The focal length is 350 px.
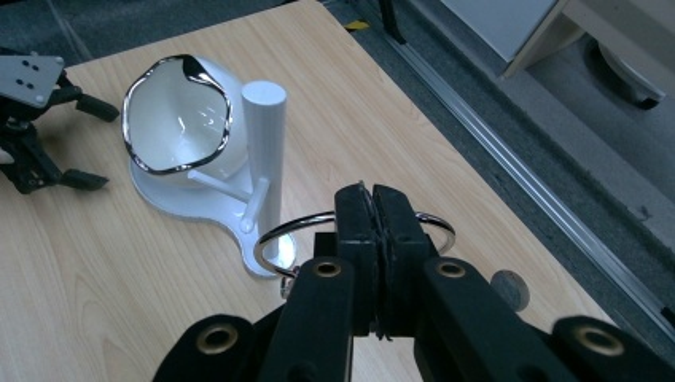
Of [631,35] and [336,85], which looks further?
[631,35]

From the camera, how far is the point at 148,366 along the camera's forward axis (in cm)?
31.8

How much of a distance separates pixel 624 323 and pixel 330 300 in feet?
4.711

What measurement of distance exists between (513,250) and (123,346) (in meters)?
0.443

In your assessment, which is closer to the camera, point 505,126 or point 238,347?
point 238,347

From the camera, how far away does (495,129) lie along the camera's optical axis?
4.508 feet

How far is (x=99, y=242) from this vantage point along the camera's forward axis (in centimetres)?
35.9

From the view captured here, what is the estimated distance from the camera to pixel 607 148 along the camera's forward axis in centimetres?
142.5

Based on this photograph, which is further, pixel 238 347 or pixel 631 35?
pixel 631 35

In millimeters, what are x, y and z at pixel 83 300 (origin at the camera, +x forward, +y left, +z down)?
(333, 246, 106)

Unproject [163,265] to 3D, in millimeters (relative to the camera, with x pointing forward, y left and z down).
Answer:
(359, 181, 78)

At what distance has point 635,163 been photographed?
1.413 meters

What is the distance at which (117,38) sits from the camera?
126.5 cm

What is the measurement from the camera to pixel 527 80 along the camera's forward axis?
1531mm

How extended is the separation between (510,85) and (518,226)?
126.8 centimetres

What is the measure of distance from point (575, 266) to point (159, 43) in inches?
52.53

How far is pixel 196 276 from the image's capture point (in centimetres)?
36.0

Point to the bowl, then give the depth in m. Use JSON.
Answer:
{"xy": [177, 112], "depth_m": 0.393}
